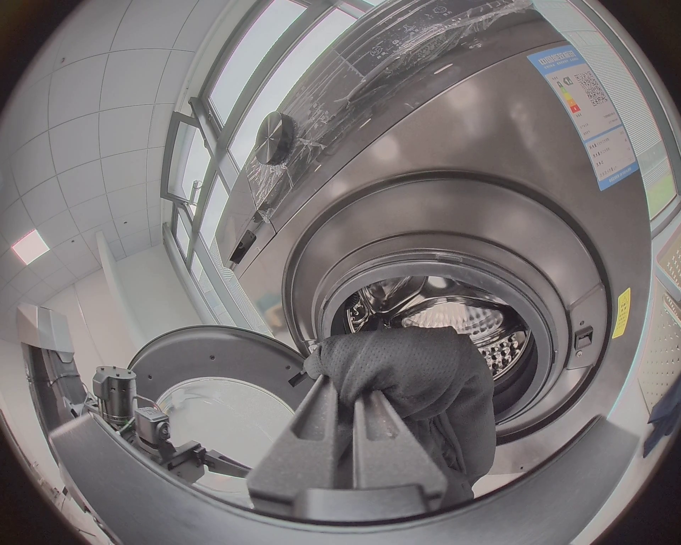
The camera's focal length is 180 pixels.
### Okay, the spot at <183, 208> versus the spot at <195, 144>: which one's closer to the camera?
The spot at <195, 144> is closest.

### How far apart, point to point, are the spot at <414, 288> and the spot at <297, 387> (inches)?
~14.5 inches

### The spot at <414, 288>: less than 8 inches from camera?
nope

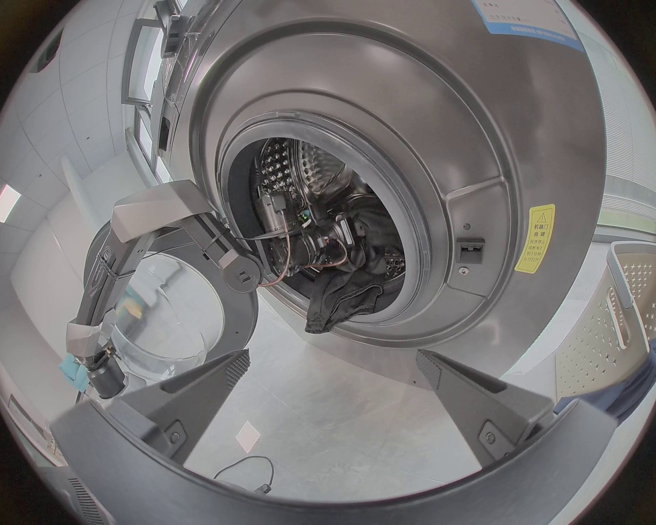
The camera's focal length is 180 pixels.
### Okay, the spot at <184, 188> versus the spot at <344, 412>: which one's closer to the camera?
The spot at <184, 188> is closest.

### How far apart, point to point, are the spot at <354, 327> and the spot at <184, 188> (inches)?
~14.4 inches

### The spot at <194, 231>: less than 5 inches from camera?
nope

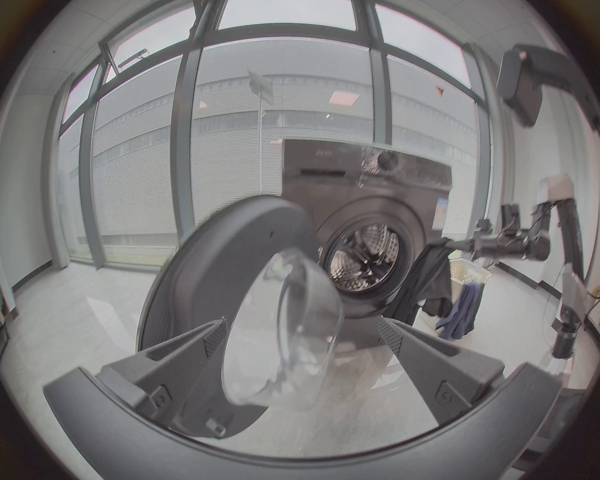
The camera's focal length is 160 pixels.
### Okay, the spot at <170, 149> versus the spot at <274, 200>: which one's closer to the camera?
The spot at <274, 200> is closest.

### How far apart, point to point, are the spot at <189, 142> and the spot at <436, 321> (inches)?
~78.8 inches

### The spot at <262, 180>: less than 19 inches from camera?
nope

